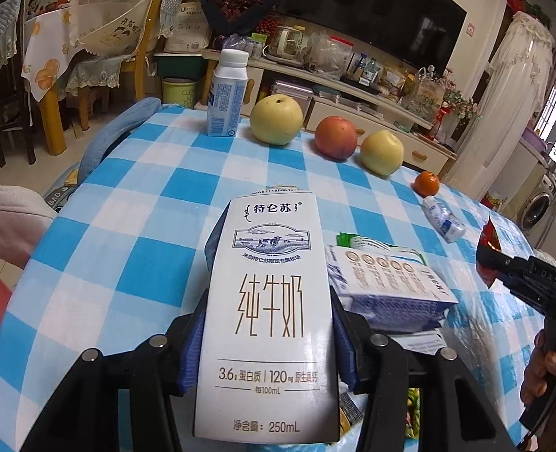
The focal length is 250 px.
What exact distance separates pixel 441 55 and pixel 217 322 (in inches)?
78.60

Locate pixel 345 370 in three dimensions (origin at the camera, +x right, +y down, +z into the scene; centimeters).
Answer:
(2.4, 4.9, 7.1)

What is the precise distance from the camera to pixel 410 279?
170 mm

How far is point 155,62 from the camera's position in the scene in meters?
1.068

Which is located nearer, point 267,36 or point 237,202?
point 237,202

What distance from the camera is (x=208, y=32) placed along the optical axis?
1.026 metres

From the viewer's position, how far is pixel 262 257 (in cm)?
10.7

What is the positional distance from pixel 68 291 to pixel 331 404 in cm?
19.6

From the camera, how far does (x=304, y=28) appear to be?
3.667 feet

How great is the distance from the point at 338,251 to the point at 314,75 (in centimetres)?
125.5

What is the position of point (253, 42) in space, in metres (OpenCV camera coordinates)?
(-0.113, -0.933, 0.983)

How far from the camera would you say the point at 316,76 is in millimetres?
1115

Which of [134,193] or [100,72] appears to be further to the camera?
[100,72]

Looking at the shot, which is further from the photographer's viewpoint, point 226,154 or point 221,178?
point 226,154

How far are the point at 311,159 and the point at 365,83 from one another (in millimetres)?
1200

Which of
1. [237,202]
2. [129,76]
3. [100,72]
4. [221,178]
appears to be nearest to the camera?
[237,202]

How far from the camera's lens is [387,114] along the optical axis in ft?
4.289

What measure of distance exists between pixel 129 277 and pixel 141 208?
0.079 metres

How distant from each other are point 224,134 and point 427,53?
171.7cm

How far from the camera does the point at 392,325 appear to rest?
0.144 m

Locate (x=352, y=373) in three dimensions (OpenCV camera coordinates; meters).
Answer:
(0.024, 0.046, 0.064)

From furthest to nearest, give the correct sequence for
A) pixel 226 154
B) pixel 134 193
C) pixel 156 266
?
pixel 226 154 → pixel 134 193 → pixel 156 266

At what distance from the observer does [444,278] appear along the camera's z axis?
26.6 cm
